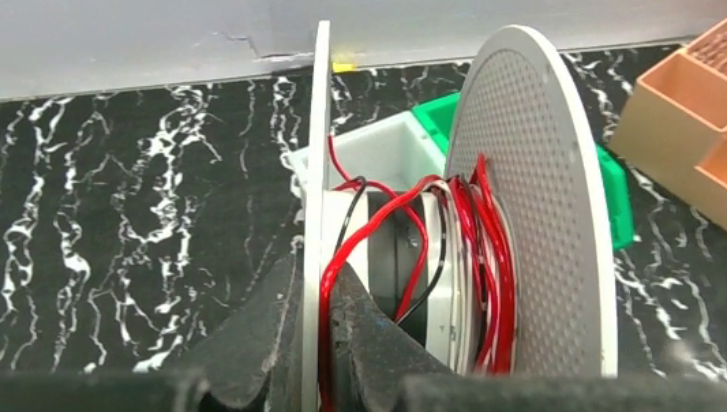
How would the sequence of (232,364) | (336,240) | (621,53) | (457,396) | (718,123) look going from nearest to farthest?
(457,396)
(232,364)
(336,240)
(718,123)
(621,53)

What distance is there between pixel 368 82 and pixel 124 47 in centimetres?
28.1

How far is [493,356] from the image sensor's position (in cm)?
17.0

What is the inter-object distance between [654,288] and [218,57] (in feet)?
1.667

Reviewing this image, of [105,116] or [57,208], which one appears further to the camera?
[105,116]

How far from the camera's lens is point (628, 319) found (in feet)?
1.643

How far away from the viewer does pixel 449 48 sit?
699mm

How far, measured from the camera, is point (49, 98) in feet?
2.165

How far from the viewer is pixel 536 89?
6.56 inches

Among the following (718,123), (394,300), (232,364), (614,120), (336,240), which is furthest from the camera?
(614,120)

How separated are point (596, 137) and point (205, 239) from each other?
40.9 centimetres

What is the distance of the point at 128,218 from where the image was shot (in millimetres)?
561

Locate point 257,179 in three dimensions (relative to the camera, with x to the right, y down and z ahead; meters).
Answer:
(-0.108, -0.027, 0.589)

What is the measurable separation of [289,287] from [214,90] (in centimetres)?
58.8

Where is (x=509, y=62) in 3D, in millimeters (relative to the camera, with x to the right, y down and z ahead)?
(45, -45, 187)

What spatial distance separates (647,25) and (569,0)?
0.366 ft

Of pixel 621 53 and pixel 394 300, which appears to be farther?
pixel 621 53

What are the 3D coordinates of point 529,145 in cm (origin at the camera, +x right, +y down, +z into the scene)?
(4.6, -1.7, 16.8)

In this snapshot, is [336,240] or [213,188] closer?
[336,240]

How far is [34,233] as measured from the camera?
55.0 centimetres

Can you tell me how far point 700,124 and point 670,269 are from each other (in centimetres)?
12.6

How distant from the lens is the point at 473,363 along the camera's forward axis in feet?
0.566

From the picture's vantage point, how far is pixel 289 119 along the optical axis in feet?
2.094
